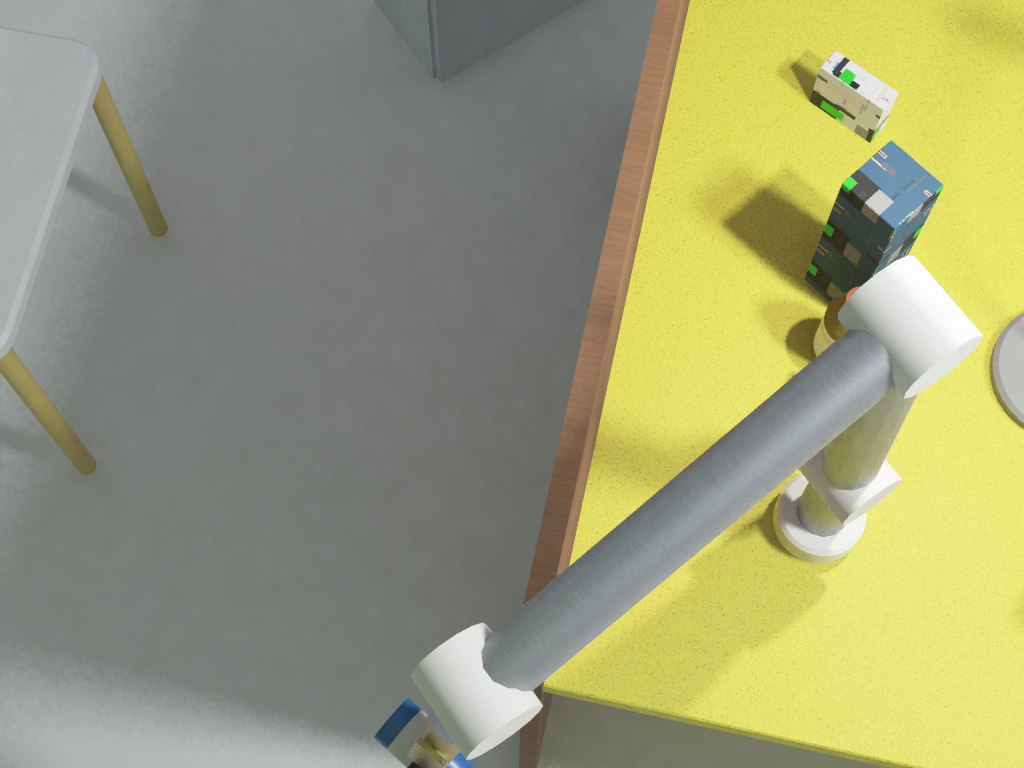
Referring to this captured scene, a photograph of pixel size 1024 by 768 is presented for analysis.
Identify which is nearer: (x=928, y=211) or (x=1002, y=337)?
(x=928, y=211)

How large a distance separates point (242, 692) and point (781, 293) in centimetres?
94.5

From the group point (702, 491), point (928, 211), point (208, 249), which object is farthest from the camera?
point (208, 249)

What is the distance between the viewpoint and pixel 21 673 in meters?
2.194

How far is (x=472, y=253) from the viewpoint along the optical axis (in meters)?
2.423

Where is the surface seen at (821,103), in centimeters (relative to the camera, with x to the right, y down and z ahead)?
(34.0, -30.8, 179.1)

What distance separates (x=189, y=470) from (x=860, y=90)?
1.093m

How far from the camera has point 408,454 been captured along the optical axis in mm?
2308

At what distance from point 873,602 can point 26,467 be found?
1259 millimetres

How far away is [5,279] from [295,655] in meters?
0.648

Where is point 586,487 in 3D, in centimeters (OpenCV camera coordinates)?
(7.5, 10.4, 164.3)

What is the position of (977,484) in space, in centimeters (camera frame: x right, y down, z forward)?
(47.0, 10.1, 164.4)

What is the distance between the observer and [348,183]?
2.466 meters

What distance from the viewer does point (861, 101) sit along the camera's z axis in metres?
1.736

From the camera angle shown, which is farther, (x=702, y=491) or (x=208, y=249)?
(x=208, y=249)

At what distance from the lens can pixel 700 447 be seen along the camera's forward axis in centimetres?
165.8

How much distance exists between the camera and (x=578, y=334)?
237.5cm

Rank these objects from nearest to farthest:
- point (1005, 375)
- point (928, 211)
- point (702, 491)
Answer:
point (702, 491), point (928, 211), point (1005, 375)

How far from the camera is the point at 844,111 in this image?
1.773m

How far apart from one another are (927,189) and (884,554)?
0.364 metres

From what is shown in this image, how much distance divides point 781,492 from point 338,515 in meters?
0.842

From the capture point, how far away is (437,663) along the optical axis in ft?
3.796

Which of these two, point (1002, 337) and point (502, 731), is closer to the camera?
point (502, 731)
